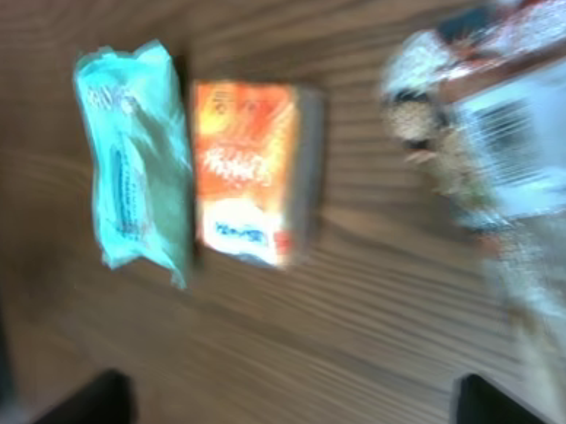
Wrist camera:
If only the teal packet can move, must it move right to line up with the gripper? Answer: yes
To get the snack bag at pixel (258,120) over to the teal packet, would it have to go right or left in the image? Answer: left
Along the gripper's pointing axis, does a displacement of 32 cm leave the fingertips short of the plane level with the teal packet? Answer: no
